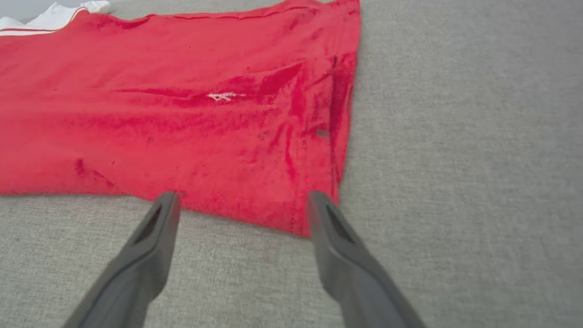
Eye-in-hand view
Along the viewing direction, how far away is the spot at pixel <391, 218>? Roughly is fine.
It's 7 in away.
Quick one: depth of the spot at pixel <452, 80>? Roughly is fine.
9 in or so.
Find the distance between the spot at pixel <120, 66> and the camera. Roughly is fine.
Maybe 10 in.
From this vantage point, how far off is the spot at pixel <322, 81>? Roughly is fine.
Roughly 8 in from the viewpoint.
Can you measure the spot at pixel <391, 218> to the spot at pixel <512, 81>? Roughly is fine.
~5 in
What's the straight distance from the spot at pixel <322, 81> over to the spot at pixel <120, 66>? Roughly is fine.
About 7 in apart.
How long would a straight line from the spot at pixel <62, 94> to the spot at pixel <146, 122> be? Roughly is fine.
It comes to 4 in.
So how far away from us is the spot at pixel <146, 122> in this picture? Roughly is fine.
About 8 in from the camera.
